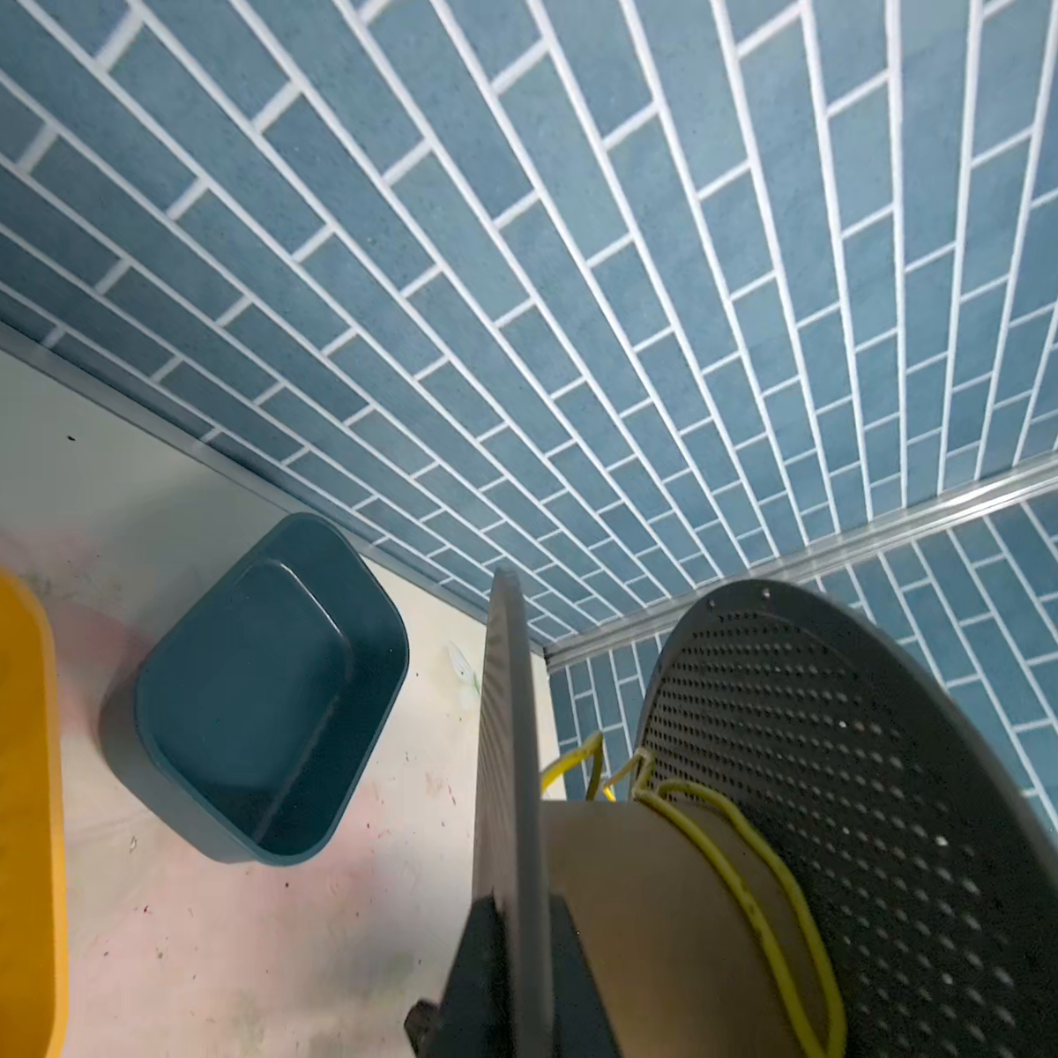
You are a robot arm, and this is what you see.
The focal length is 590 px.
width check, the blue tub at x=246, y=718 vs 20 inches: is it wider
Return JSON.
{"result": false}
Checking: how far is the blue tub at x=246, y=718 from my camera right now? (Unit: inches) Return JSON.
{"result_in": 17.9}
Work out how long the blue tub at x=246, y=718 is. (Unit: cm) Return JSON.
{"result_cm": 24.3}
